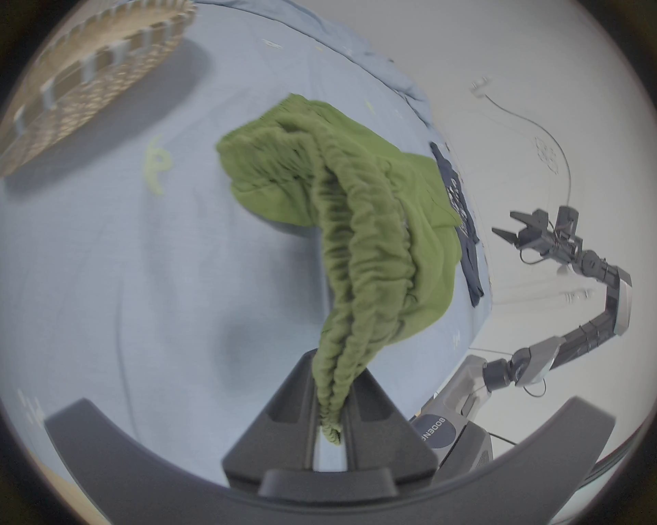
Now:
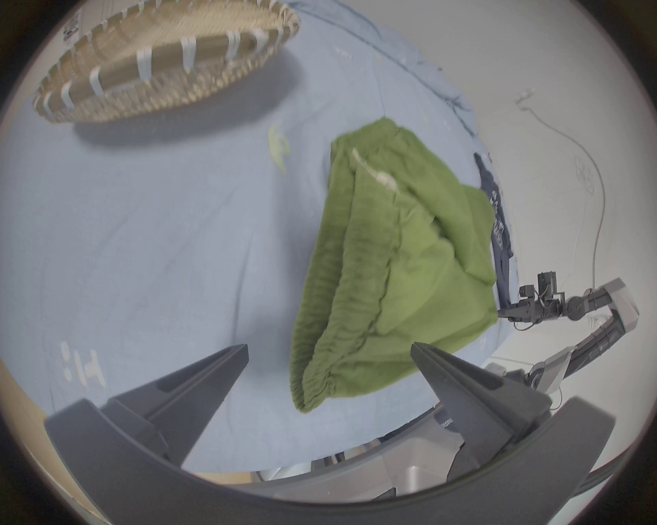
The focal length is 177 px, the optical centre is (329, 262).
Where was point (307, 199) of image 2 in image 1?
[189, 219]
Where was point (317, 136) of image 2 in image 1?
[211, 137]
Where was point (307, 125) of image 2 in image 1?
[201, 127]
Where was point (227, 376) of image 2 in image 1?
on the gripper
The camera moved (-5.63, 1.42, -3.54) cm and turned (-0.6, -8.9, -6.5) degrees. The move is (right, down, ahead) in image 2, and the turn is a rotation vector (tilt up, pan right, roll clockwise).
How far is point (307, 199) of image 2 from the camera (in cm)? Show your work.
Match in image 1: (189, 219)
Lens distortion: too large to triangulate
Estimated depth ≈ 14.7 cm
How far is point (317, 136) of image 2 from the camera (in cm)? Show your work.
Match in image 1: (211, 137)
Lens distortion: too large to triangulate
Estimated depth ≈ 16.0 cm
